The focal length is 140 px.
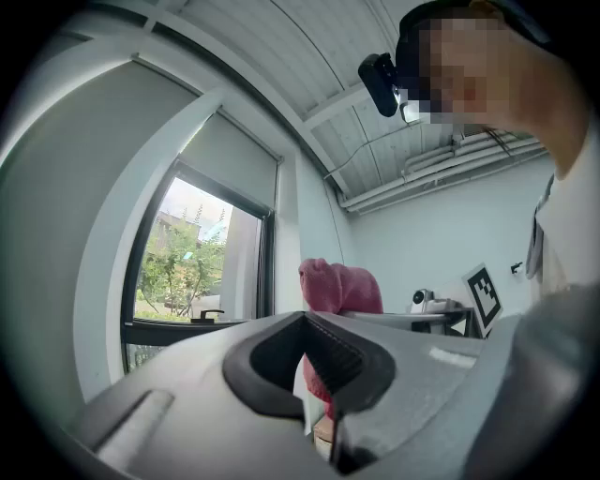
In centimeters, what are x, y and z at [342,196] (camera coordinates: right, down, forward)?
(63.5, -66.8, 204.4)

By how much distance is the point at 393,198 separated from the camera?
1.921 meters

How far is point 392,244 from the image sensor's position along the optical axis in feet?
6.048

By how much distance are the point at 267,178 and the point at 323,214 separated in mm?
628

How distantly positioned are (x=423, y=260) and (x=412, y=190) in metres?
1.064

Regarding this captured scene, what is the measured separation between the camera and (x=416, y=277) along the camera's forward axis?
1.542m

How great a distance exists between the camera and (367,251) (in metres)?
2.024

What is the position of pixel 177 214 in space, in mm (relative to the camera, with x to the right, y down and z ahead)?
(-2272, -483, 2106)

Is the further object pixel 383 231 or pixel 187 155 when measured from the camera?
pixel 383 231

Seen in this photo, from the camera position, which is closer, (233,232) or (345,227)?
(233,232)

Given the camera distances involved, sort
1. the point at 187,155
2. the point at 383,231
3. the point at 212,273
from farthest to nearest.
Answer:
the point at 212,273, the point at 383,231, the point at 187,155

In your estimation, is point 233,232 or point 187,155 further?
point 233,232

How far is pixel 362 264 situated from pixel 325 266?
2.104 meters

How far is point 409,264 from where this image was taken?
163.9cm

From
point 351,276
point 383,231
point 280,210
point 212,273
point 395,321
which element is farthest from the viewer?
point 212,273

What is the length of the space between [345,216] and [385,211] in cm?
65.6

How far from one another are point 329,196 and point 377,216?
0.930 meters

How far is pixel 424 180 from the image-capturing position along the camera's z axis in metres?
1.458

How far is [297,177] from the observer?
1.092 m

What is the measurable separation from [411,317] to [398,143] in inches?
86.77

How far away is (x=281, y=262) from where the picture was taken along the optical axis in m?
0.900

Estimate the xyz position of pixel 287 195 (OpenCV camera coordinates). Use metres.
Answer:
(-0.105, -0.352, 1.073)

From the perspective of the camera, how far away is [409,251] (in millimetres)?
1683
